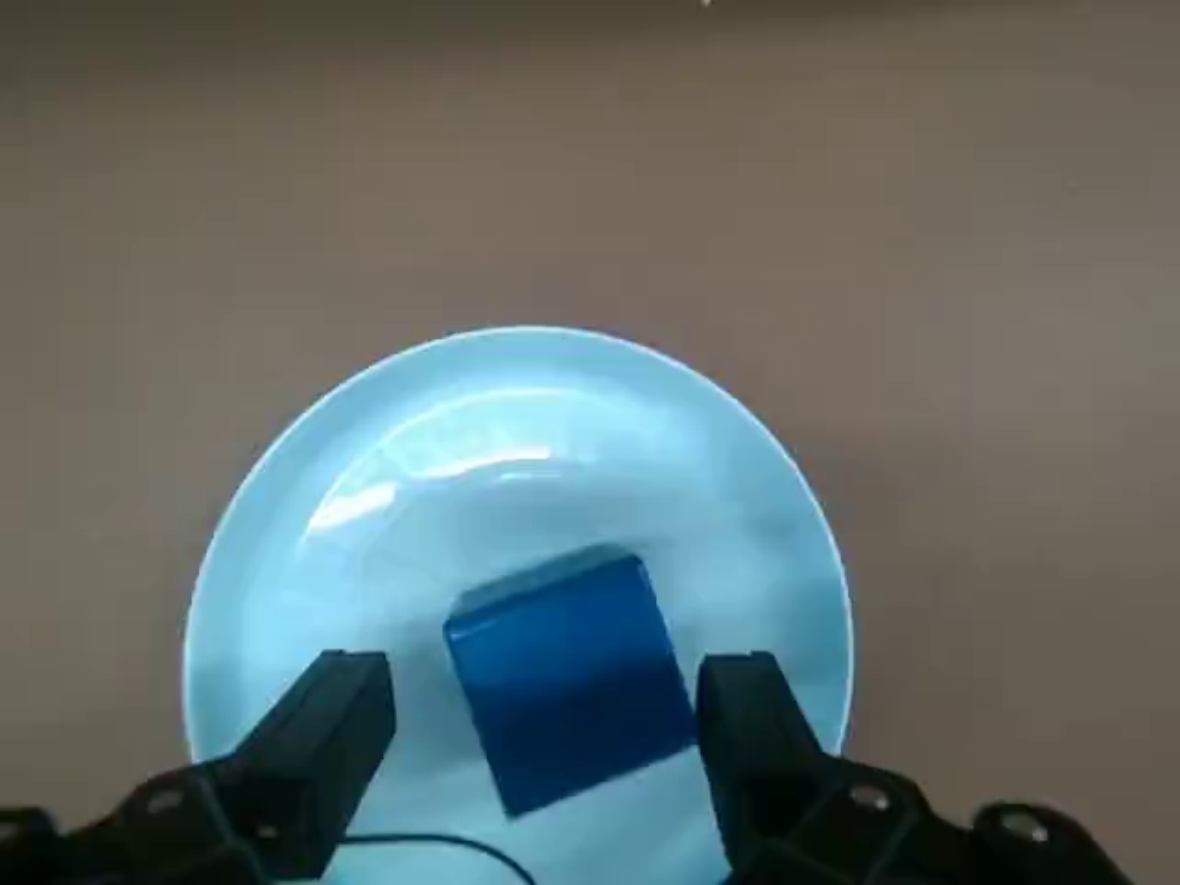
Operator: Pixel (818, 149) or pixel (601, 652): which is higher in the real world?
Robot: pixel (601, 652)
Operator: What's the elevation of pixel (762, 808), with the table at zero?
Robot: 4.7 inches
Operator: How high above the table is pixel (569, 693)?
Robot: 1.7 inches
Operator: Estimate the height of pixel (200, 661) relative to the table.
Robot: 0.6 inches
